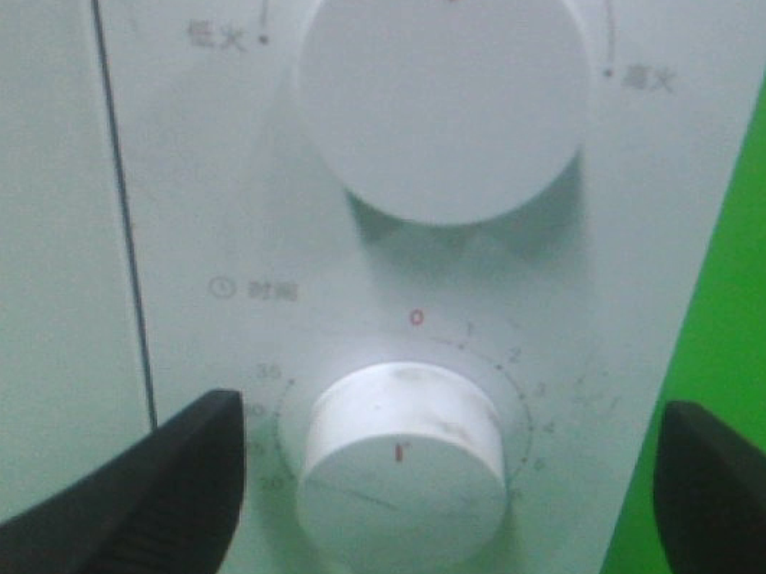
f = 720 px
**How far do the arm's fingertips sit from the round button @ (447, 68), in mm? A rough figure will do. Digits only.**
64

